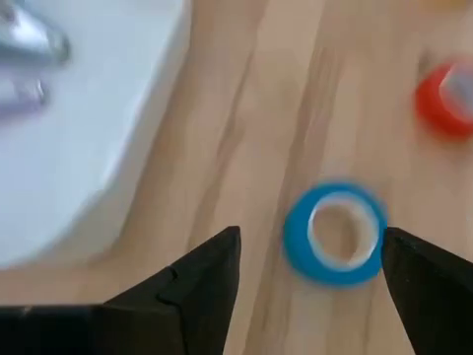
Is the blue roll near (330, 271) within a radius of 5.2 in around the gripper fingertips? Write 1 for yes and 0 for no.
1
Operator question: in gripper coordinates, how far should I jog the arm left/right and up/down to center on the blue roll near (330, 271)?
right by 0.7 in, then down by 2.1 in
